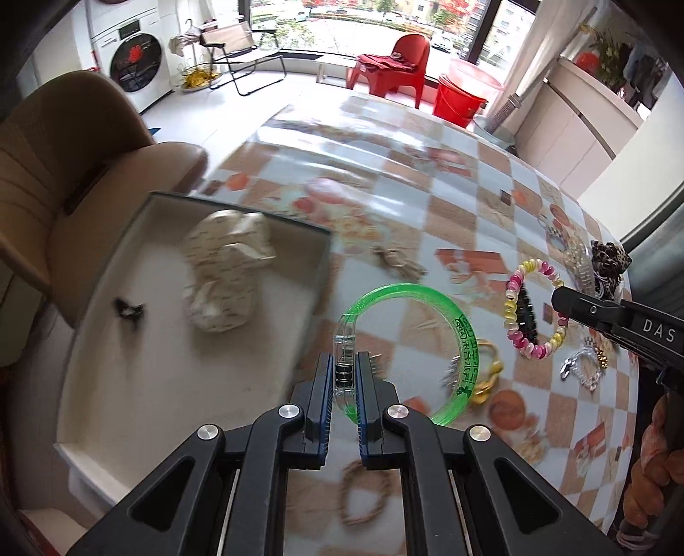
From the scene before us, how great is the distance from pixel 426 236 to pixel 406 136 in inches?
7.29

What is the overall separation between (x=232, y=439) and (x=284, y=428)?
1.7cm

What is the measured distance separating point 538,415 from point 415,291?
22.8 cm

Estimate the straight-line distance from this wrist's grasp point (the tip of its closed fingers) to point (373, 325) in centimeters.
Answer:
9.6

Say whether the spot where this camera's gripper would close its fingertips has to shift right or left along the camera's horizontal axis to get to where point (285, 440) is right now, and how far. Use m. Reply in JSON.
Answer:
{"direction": "left", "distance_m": 0.017}

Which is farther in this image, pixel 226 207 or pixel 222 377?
pixel 226 207

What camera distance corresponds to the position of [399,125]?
1.132 feet

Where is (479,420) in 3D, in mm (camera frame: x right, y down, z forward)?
(122, 116, 197)

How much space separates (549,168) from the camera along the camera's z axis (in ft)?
3.005

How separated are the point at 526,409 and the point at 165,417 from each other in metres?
0.337

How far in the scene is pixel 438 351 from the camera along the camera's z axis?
220 millimetres

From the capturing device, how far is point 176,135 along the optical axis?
3.664ft

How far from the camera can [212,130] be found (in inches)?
44.92

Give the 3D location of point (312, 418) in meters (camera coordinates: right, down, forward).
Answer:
(-0.010, 0.038, 0.072)

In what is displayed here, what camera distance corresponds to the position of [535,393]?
211 mm

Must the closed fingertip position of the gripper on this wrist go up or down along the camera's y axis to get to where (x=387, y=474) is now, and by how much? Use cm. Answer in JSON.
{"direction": "down", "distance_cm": 11.1}

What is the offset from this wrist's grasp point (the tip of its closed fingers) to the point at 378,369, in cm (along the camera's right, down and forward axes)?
(2.8, 2.8, 7.7)

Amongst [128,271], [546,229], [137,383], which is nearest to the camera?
[137,383]

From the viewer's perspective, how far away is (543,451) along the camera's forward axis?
0.184 meters

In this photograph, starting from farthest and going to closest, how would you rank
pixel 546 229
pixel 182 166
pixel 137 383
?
1. pixel 182 166
2. pixel 546 229
3. pixel 137 383

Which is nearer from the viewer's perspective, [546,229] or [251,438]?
[251,438]

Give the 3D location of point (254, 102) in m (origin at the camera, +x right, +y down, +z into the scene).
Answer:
(-0.578, -1.203, 1.283)

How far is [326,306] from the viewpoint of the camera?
0.225m

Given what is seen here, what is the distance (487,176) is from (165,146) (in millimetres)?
689

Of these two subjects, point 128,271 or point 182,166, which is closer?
point 128,271

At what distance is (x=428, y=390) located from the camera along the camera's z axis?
0.205 m

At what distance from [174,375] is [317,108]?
41.3 centimetres
